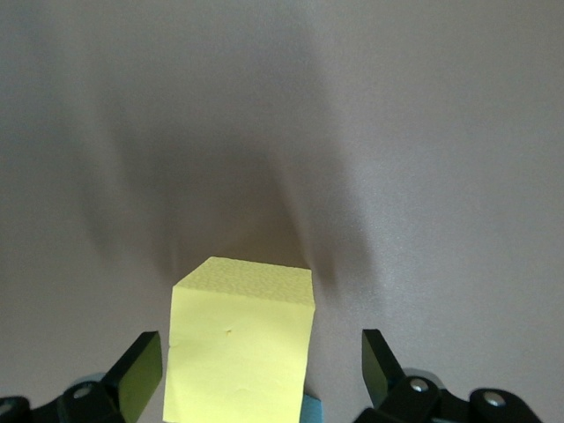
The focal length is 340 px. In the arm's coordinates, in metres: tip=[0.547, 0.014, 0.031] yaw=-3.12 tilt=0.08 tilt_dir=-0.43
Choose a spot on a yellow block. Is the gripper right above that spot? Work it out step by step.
Yellow block: at (241, 315)
Spot straight below the gripper: (261, 337)
Offset right in the picture ≈ -0.005 m
Offset up in the picture ≈ 0.021 m
Picture right, in the arm's axes = (cos(yaw), sin(yaw)) = (cos(-3.12), sin(-3.12)) = (-1.000, -0.022)
Picture up, in the arm's axes = (-sin(yaw), cos(yaw)) = (0.022, -1.000)
Move = offset right × picture right + offset up × picture up = -0.005 × (-1.000, -0.022) + 0.021 × (0.022, -1.000) = (0.005, -0.021) m
Target = tip + move = (0.547, 0.014) + (0.005, -0.021) = (0.552, -0.007) m
Distance to move = √(0.005² + (-0.021)²) = 0.022 m
Lined up (within 0.02 m)? 0.022 ≥ 0.02, so no
